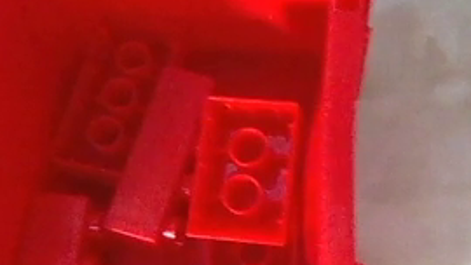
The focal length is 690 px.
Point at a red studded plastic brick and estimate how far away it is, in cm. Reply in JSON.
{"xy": [245, 185], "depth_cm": 22.4}
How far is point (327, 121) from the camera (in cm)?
19.6
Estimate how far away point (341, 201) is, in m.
0.19
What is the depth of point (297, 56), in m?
0.28
